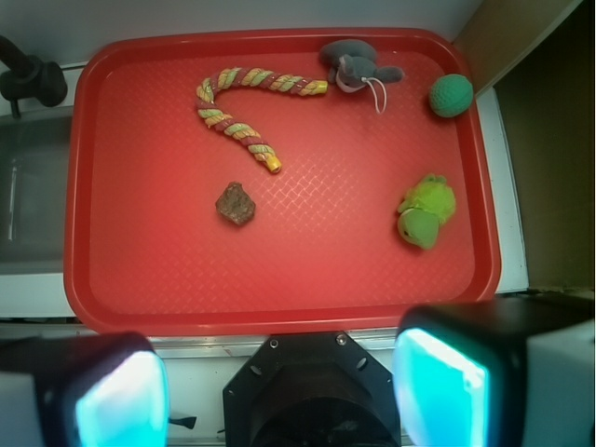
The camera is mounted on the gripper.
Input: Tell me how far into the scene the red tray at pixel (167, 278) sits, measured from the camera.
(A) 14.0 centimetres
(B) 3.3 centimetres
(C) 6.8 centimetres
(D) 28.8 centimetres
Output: (D)
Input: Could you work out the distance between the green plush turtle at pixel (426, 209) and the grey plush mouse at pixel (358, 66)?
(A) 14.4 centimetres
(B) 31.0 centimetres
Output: (A)
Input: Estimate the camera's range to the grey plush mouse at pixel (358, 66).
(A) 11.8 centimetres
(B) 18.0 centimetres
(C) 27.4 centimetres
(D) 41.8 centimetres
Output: (C)
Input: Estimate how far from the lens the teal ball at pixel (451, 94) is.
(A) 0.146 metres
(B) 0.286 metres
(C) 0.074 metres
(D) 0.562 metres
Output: (B)
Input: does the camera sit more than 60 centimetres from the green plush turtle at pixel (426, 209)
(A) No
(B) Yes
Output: (A)
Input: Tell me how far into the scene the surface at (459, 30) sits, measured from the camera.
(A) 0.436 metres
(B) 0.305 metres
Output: (B)
